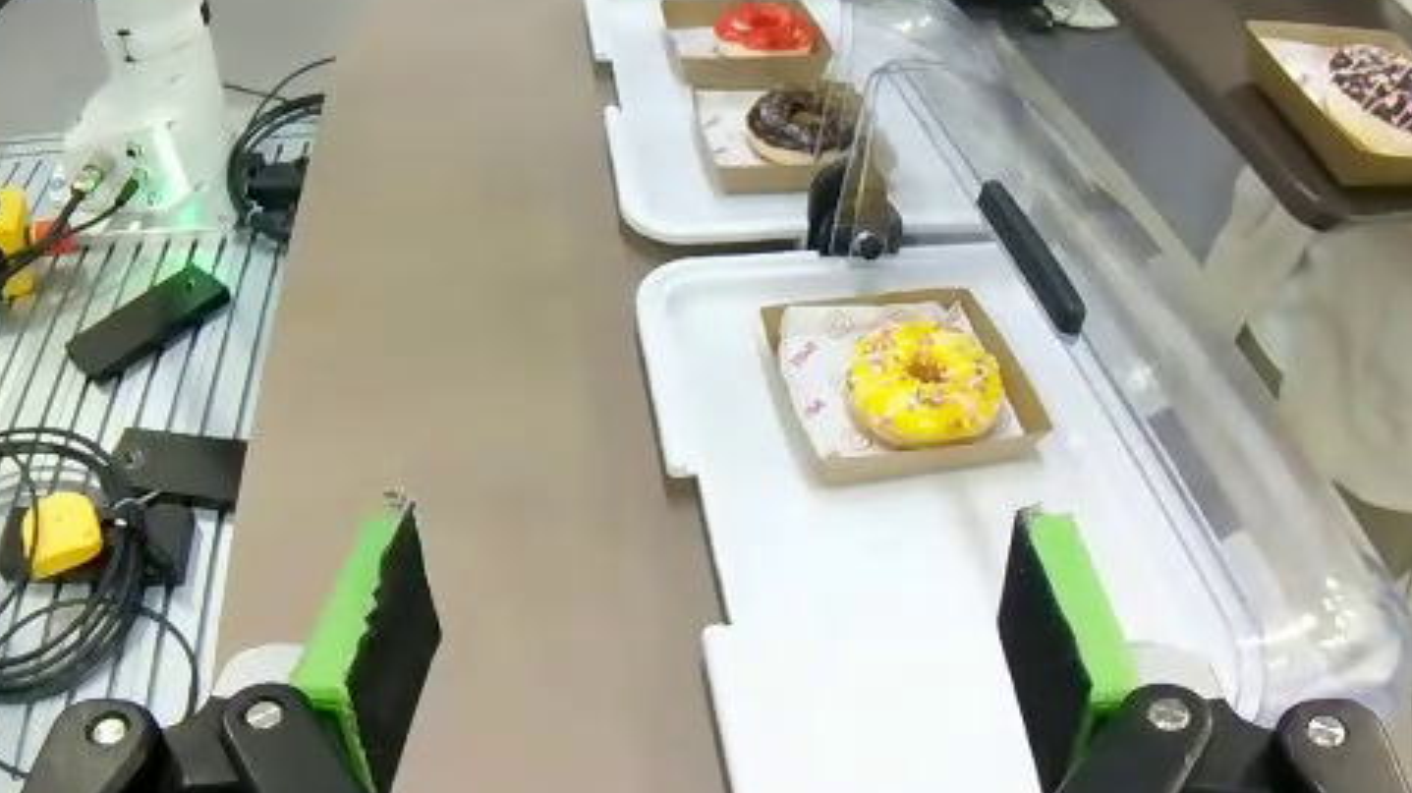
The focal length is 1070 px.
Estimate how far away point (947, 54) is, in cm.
62.0
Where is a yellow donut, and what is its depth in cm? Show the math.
Position in the image: (924, 378)
Edges: (850, 384), (1000, 384)
Size in pixels = 1000 − 850 = 150 px
Physical size ≈ 8.8 cm
Depth = focal length × physical size ÷ size in pixels = 1070 × 8.8 ÷ 150 = 62.8 cm
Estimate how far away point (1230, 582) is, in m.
0.311
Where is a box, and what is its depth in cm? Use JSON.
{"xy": [885, 464], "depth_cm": 57.5}
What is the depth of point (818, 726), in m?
0.454
